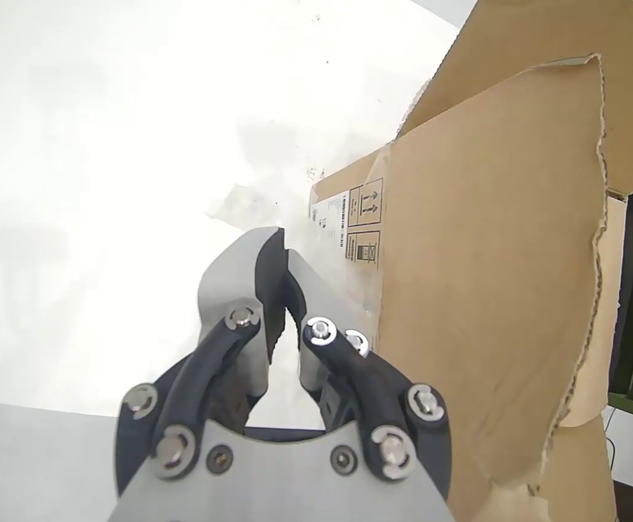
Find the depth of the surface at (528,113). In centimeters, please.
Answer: 12 centimeters.
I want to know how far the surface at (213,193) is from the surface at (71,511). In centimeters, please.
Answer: 38 centimeters.
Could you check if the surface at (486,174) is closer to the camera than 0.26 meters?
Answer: Yes.
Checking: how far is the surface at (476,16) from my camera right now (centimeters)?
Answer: 15 centimeters.
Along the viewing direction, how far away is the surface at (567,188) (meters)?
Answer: 0.10 meters.
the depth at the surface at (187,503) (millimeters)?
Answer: 54 millimeters.
